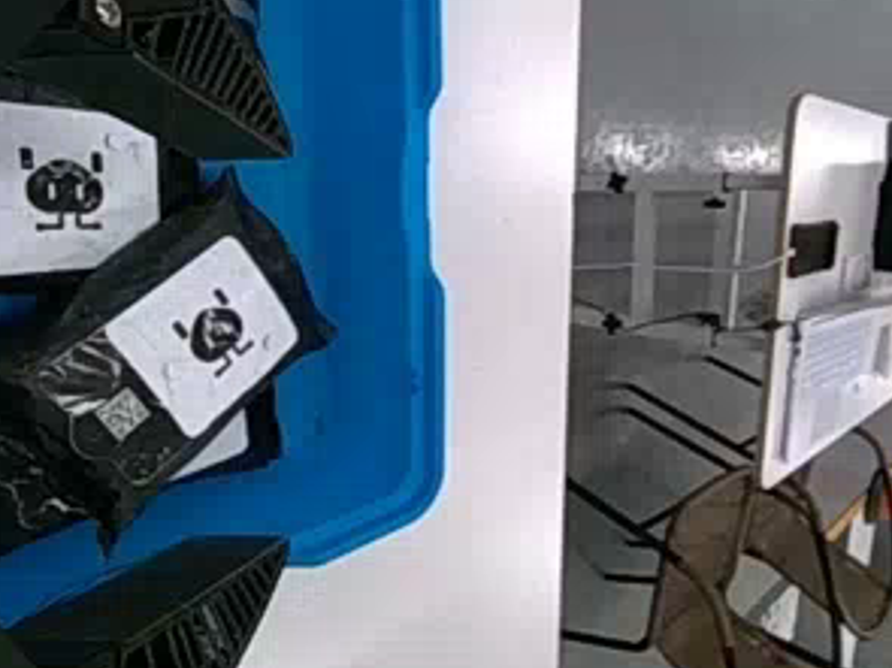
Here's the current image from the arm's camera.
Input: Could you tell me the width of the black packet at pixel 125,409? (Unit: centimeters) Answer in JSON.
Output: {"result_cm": 7.5}
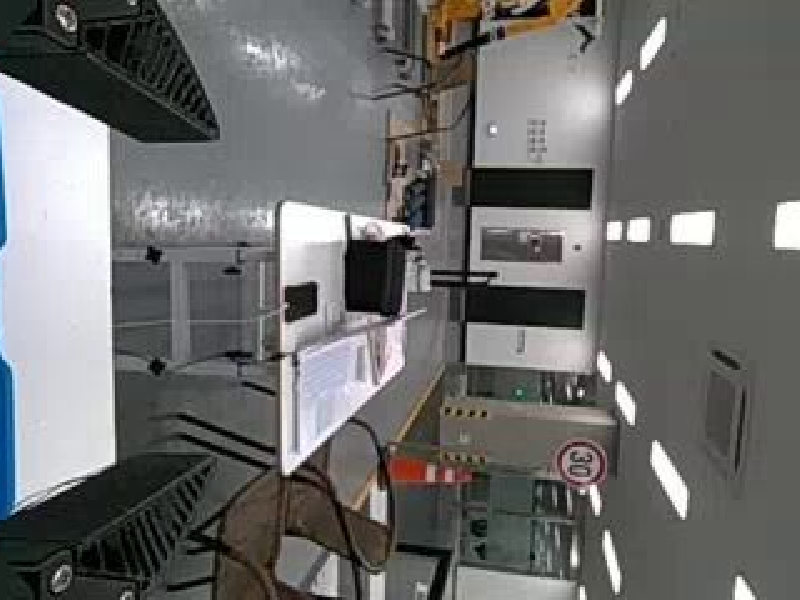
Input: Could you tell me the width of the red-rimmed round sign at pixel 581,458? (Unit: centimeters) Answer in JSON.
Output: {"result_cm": 43.7}
